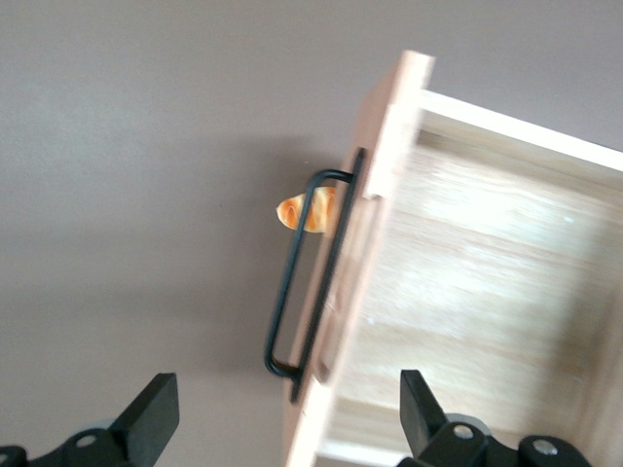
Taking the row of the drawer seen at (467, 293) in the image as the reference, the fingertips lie below it.
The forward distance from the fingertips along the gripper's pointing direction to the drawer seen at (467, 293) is 8 in.
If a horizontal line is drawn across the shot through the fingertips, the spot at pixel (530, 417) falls below it.
